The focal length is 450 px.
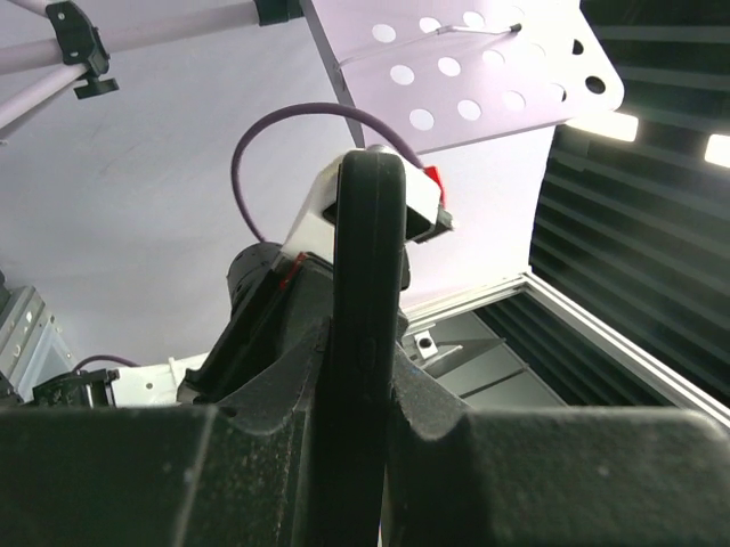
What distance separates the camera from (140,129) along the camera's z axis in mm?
623

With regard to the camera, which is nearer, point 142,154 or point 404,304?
point 142,154

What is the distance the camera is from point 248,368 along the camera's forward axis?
20.9 cm

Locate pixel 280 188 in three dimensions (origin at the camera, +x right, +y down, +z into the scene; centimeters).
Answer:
(-12.6, -14.6, 73.5)

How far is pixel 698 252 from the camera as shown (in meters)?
2.146

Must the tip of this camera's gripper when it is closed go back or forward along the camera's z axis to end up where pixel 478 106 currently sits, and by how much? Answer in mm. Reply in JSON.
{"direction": "forward", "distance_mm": 220}

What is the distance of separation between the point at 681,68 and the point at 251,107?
2327 millimetres

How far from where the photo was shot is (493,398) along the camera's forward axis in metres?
3.305

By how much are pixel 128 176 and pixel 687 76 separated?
2.477 meters

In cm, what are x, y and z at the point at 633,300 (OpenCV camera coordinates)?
(160.2, 13.3, 255.9)

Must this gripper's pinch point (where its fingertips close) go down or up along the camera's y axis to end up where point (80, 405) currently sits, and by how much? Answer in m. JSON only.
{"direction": "down", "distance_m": 0.119}

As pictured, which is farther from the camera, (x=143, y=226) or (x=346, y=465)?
(x=143, y=226)

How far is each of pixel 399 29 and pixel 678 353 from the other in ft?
8.846

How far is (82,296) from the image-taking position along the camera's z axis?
73.2 centimetres

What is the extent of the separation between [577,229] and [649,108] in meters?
0.790

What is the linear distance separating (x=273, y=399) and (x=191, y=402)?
6.22 inches

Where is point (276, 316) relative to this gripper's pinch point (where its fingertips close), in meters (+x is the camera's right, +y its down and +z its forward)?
(-0.035, 0.000, 0.057)

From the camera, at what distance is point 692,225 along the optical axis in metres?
2.140

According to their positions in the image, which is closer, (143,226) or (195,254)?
(143,226)

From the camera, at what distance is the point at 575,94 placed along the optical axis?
396 mm

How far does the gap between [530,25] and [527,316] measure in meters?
3.162

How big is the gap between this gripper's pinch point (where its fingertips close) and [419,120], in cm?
25.3

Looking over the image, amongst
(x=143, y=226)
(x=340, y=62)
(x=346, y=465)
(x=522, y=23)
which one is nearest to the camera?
(x=346, y=465)

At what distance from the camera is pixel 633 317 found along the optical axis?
2588 millimetres

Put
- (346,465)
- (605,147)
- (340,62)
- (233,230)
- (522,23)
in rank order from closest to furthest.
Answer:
(346,465) → (340,62) → (522,23) → (233,230) → (605,147)

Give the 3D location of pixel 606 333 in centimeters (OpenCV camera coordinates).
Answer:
(46.9, 10.5, 83.2)

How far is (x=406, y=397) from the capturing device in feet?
0.277
